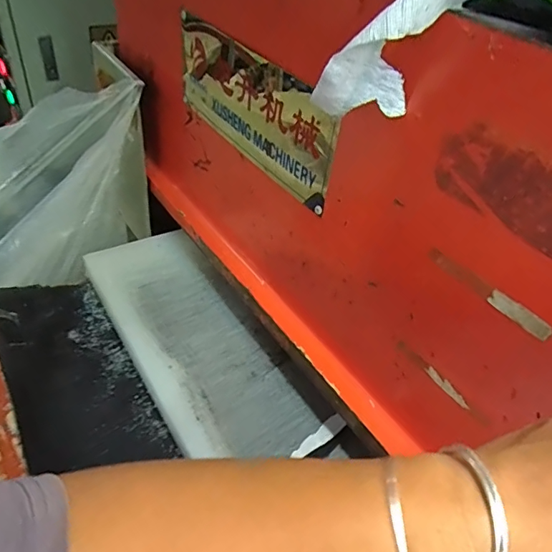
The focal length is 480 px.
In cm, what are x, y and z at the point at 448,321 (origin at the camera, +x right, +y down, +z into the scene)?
(13.0, 3.5, 36.2)

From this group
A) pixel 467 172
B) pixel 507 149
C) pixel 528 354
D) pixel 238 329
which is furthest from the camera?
pixel 238 329

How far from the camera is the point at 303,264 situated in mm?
493

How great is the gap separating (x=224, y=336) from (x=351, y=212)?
260mm

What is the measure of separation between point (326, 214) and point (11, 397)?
1.271ft

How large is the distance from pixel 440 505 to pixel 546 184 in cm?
17.6

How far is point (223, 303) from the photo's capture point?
2.067ft

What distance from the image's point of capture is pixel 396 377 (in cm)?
42.0

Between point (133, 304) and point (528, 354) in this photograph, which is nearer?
point (528, 354)

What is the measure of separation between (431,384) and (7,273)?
543 millimetres

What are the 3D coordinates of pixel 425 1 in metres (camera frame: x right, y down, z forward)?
(0.078, -0.143, 0.254)

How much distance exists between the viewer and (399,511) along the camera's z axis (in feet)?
0.684

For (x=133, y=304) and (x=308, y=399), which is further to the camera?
(x=133, y=304)

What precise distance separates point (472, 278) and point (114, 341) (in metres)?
0.445

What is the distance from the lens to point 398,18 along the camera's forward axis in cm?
25.7

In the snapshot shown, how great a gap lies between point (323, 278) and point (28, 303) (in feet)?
1.246

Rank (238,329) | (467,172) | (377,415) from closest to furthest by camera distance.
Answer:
(467,172) → (377,415) → (238,329)

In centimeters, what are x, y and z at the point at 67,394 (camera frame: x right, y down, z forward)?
(-23.2, 13.2, 54.5)

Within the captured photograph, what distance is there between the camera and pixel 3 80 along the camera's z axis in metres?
0.941

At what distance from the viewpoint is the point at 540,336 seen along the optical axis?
293 millimetres

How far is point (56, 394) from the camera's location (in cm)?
54.1

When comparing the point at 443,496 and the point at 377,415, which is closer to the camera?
the point at 443,496

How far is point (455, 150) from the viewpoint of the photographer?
0.299 m
